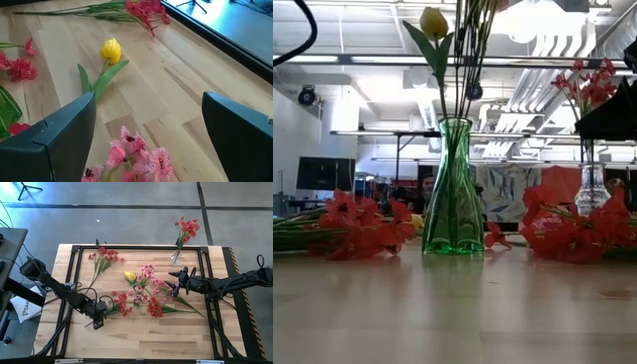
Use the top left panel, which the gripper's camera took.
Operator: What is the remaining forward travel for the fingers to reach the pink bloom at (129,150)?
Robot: Approximately 3.6 in.
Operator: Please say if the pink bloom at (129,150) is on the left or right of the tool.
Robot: Should be left.
